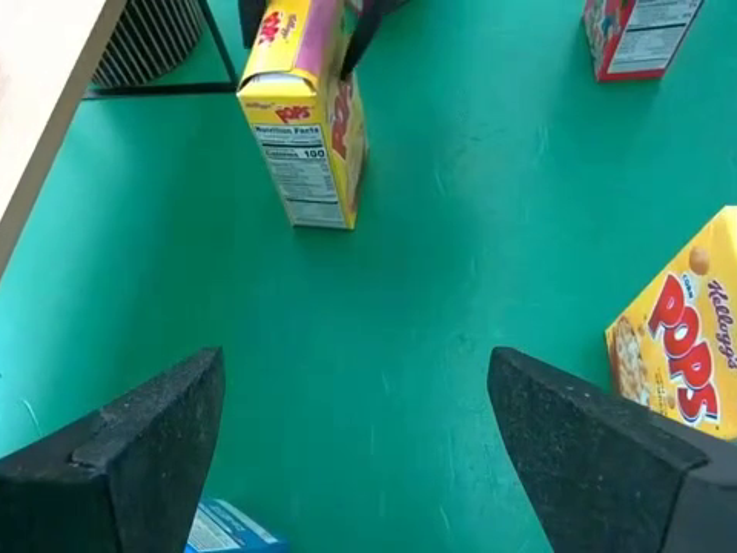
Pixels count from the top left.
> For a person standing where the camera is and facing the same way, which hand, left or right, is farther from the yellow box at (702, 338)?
Left.
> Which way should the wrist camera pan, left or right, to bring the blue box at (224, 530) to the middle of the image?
Left.
